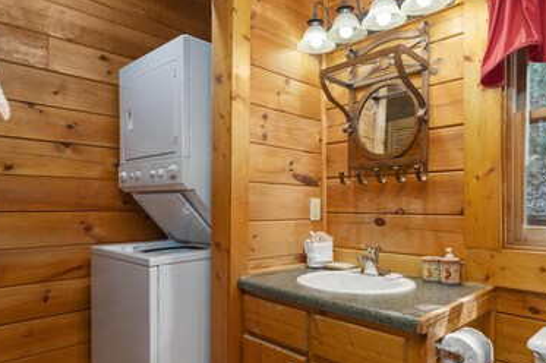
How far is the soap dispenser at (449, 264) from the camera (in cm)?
155.1
